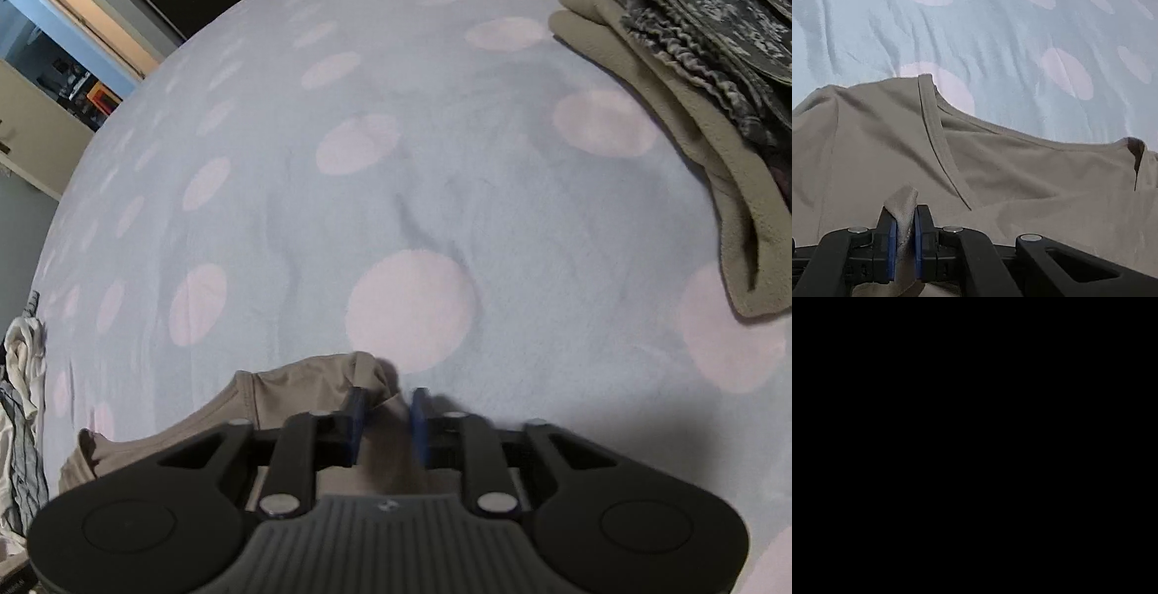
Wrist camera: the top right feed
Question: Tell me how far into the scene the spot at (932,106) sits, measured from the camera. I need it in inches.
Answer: 9.3in

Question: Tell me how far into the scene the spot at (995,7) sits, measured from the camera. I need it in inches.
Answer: 14.9in

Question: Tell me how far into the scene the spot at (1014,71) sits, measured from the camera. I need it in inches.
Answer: 12.9in

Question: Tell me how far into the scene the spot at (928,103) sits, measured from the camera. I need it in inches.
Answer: 9.3in

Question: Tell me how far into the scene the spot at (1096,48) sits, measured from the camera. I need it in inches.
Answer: 17.6in

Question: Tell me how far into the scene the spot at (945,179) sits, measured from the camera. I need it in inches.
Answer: 8.8in

